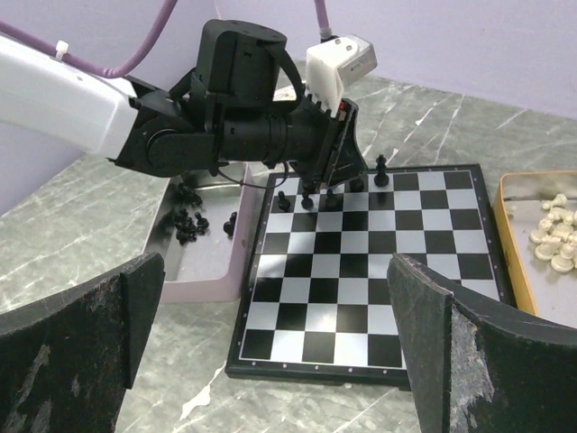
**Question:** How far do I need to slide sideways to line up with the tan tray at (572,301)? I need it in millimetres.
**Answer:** Right: 285 millimeters

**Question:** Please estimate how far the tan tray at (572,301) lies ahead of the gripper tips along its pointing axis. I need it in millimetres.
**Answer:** 101 millimeters

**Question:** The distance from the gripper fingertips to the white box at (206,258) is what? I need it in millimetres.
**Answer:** 373 millimeters

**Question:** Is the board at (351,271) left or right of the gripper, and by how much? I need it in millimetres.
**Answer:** Right: 74 millimeters

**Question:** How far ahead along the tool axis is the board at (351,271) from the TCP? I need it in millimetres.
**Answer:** 151 millimeters

